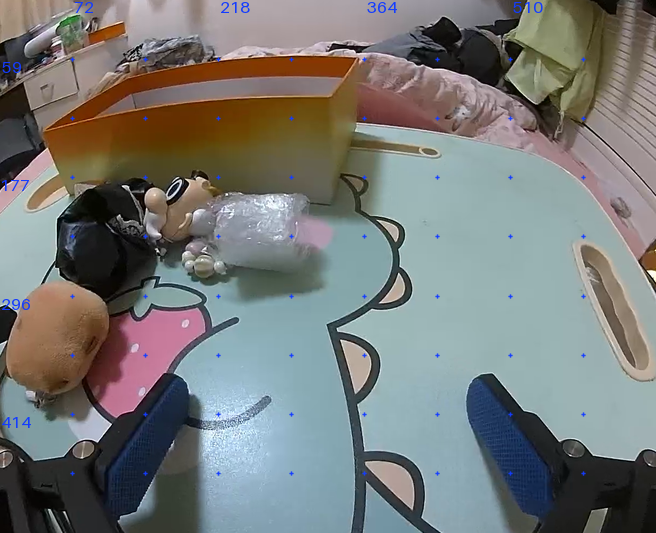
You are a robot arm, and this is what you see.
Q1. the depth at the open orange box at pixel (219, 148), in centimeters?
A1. About 17.7 centimeters

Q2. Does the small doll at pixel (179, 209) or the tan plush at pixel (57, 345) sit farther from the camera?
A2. The small doll

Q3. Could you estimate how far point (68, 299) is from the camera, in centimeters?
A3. About 10.4 centimeters

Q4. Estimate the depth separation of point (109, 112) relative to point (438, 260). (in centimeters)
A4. About 8.8 centimeters

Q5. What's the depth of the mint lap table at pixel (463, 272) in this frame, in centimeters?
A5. About 15.6 centimeters

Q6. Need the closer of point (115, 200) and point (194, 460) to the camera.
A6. Point (194, 460)

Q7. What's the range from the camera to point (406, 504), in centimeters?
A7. About 8.3 centimeters

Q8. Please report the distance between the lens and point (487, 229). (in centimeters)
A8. About 18.2 centimeters

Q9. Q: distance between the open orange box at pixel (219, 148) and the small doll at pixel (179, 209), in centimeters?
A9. About 4.9 centimeters

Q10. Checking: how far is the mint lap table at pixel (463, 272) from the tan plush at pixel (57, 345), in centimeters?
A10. About 18.4 centimeters

